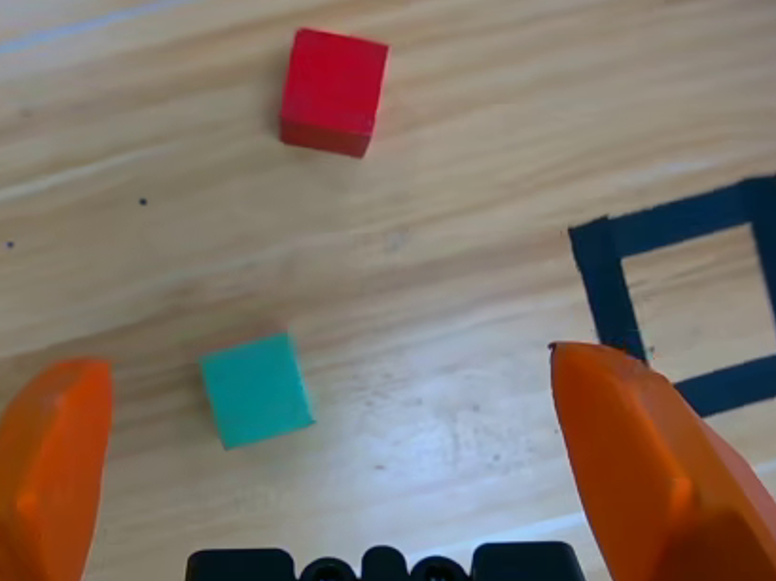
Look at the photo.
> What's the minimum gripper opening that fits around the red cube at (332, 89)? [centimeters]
Maybe 4.1 centimeters.
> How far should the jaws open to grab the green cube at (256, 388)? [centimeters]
roughly 4.0 centimeters
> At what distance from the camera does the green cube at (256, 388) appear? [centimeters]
I'd estimate 31.1 centimeters.
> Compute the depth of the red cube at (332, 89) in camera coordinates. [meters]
Roughly 0.309 meters.
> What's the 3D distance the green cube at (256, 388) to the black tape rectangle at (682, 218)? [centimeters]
roughly 21.5 centimeters
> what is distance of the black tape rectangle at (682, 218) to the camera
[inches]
About 13.6 inches.
